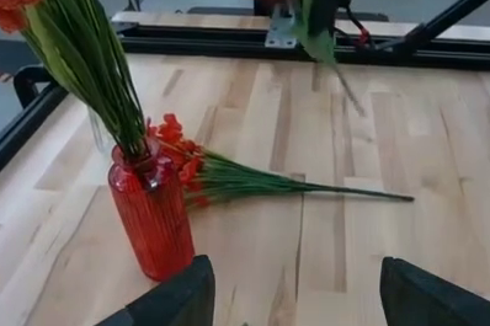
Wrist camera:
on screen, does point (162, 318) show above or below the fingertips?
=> below
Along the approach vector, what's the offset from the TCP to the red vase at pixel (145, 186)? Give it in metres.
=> 0.183 metres
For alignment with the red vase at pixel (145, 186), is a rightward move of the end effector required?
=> no
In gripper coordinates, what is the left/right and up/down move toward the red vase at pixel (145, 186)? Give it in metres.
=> left 0.097 metres, down 0.032 metres
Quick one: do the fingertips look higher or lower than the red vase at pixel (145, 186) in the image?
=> lower
